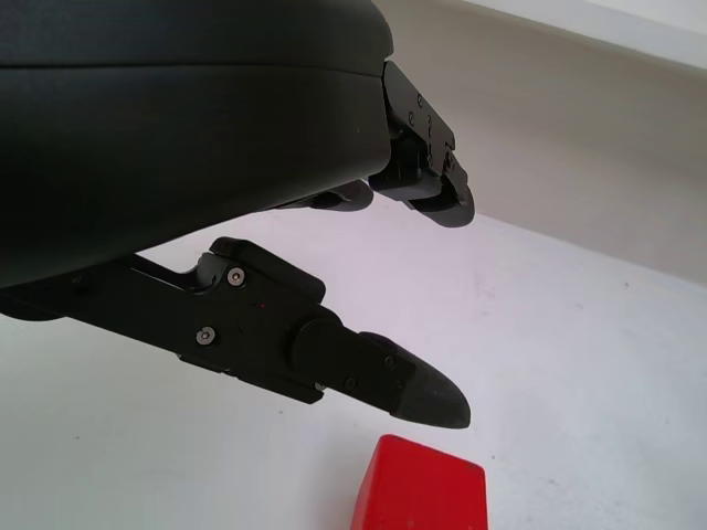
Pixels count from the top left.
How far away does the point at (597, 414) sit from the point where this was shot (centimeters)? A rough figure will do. about 25 cm
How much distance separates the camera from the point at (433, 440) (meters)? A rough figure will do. about 0.22 m
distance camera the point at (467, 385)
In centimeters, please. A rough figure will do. about 25 cm
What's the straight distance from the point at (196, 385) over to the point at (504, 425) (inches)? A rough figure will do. about 7 in
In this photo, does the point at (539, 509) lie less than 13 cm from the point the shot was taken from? nope
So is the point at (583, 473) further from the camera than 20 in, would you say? nope
